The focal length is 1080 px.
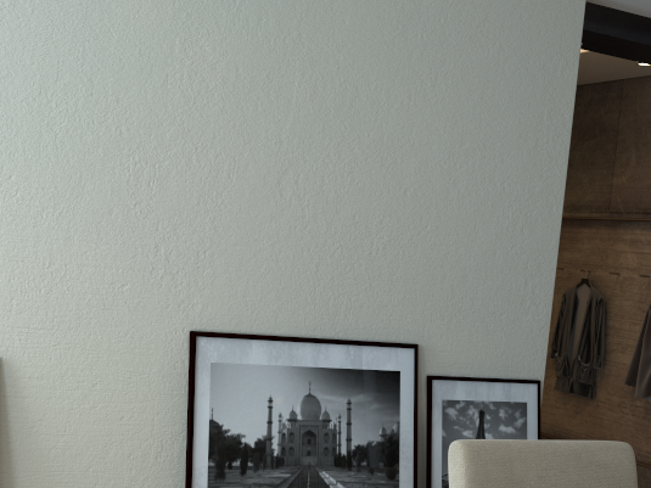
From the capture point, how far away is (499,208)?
5.45 meters

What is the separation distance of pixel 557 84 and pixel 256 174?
176 centimetres

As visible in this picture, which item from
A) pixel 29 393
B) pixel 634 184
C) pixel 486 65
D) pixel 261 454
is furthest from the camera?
pixel 634 184

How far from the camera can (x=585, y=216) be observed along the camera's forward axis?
8.11 meters

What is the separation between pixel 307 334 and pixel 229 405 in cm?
52

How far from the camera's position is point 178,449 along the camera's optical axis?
4.69m

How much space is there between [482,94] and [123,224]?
76.5 inches

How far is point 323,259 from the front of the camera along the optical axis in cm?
499

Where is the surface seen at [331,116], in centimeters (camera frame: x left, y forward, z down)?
(-3, 499, -58)

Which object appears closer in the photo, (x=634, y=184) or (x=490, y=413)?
(x=490, y=413)

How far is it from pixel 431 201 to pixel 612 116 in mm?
3215

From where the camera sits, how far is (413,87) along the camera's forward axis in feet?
17.0

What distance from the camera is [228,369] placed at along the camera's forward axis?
4.74m

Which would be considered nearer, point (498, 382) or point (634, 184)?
point (498, 382)

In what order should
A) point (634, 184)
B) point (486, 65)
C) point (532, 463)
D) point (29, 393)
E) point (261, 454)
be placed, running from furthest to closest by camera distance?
1. point (634, 184)
2. point (486, 65)
3. point (261, 454)
4. point (29, 393)
5. point (532, 463)

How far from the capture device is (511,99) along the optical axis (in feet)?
17.9

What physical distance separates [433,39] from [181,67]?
4.25 feet

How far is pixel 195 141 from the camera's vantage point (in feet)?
15.3

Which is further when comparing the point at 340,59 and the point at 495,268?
the point at 495,268

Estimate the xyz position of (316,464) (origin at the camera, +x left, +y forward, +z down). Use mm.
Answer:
(39, 4885, 1006)

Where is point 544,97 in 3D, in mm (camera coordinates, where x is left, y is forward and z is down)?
(-1112, 5561, -739)

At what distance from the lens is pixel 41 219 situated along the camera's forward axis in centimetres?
437

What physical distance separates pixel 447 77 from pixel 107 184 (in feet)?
5.82
